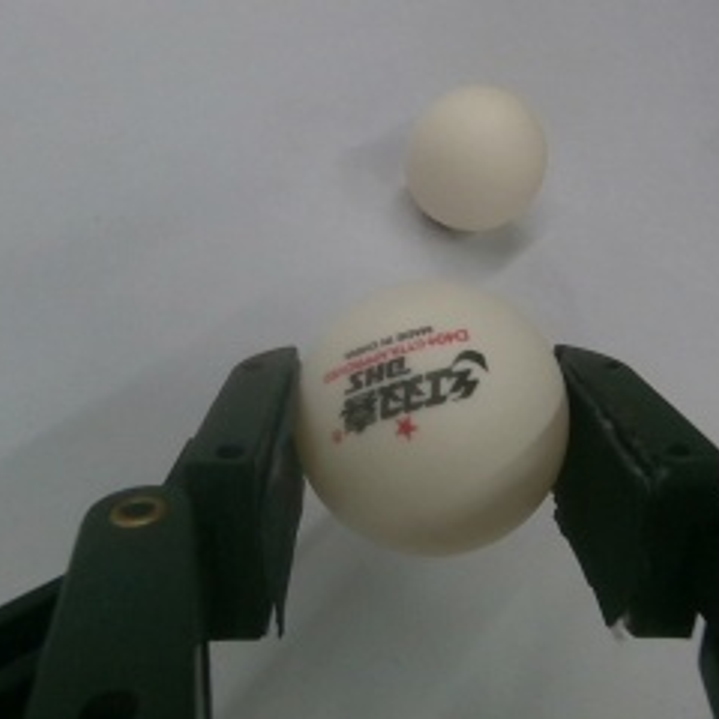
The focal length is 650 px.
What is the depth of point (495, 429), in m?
0.074
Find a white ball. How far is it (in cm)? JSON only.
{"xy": [432, 414], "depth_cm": 7.2}
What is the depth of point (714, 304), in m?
0.207
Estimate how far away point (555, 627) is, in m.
0.141
